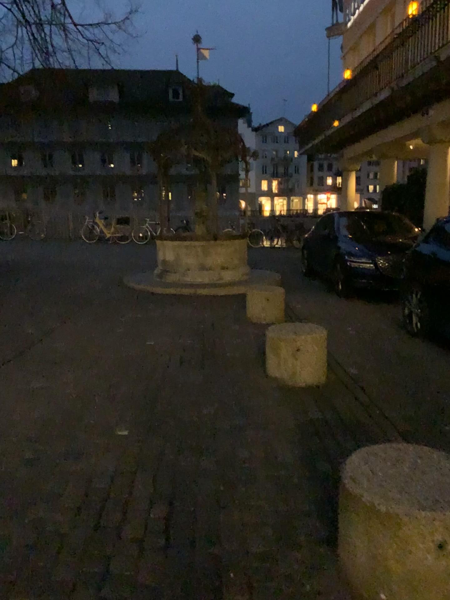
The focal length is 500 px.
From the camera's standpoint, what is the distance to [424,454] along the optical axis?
1830 millimetres

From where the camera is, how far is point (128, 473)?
2.49 m

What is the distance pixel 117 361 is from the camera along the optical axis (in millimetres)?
4352

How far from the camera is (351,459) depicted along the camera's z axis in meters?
1.80

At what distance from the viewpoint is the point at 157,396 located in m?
3.55

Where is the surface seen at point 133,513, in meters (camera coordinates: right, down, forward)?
(-0.39, 0.96, 2.16)

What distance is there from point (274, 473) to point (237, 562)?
685 mm

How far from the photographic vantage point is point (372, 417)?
3.22 m

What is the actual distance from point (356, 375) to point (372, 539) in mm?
2581

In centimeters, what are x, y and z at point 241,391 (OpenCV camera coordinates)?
(13, 73, 368)

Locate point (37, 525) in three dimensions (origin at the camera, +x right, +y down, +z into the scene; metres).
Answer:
(-0.78, 0.97, 2.07)

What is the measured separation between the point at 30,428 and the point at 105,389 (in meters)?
0.75

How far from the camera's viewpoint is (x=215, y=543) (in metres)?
1.97

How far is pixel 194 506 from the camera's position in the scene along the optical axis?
7.27 ft

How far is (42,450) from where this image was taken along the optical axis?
107 inches

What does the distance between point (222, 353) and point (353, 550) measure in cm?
302

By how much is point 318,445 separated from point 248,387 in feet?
3.46
